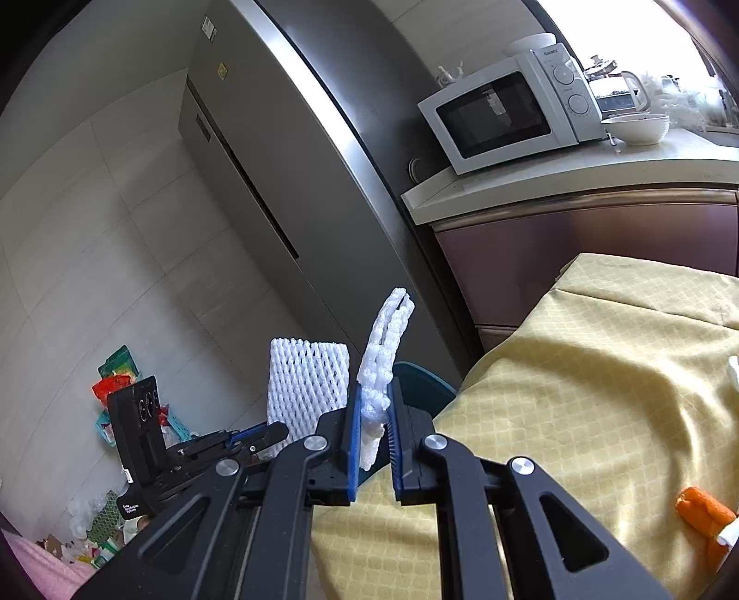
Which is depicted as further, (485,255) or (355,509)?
(485,255)

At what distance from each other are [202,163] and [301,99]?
0.868m

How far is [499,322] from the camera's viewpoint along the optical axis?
28.01 inches

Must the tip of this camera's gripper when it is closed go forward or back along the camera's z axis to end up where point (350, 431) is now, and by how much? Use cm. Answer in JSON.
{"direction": "back", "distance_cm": 4.4}

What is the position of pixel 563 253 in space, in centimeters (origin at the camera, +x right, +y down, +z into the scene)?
(37.6, -13.0, 45.5)

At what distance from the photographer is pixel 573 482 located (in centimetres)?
12.4

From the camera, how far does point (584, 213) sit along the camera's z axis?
0.370 m

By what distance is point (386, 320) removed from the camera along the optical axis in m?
0.156

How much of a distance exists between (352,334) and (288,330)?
0.498 m

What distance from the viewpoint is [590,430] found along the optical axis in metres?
0.144

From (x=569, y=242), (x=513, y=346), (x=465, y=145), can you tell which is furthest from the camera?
(x=465, y=145)

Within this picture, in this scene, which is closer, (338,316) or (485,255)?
(485,255)

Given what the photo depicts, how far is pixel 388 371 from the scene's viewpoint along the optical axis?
13.4 cm

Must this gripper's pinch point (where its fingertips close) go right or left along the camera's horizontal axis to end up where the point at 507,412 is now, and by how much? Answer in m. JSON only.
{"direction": "right", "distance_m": 0.108}

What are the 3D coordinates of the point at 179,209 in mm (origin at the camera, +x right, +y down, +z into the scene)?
(-952, -544, 1088)

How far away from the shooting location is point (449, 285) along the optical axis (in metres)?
0.759

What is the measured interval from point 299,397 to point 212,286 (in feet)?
4.080

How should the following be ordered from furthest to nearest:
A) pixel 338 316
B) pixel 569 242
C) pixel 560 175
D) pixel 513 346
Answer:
pixel 338 316 → pixel 569 242 → pixel 560 175 → pixel 513 346

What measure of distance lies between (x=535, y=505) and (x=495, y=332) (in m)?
0.758

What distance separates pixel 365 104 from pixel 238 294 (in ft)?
3.529

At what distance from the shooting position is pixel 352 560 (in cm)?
15.5

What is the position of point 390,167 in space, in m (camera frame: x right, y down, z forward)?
(0.047, -0.382, 0.638)

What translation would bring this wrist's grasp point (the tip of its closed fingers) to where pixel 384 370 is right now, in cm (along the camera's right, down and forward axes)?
(0.5, -1.2, 0.5)

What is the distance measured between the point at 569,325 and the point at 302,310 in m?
1.254

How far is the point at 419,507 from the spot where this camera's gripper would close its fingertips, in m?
0.115

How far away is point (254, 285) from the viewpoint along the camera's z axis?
1.364 m

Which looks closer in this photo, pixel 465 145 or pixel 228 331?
pixel 465 145
